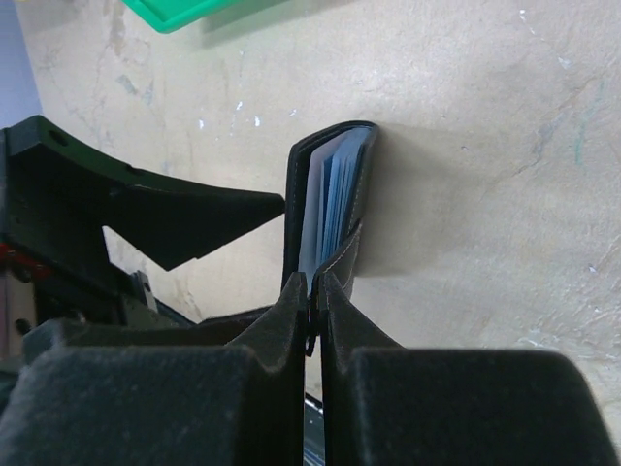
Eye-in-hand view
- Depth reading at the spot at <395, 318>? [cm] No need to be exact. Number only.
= 25
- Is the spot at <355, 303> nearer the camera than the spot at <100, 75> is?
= Yes
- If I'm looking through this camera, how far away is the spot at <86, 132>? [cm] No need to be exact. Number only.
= 49
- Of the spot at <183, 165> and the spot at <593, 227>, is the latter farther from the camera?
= No
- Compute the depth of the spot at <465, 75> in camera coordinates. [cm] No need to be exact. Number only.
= 18
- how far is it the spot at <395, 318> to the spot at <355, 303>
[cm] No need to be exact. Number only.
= 3
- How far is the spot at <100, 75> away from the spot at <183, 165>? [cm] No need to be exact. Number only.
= 17
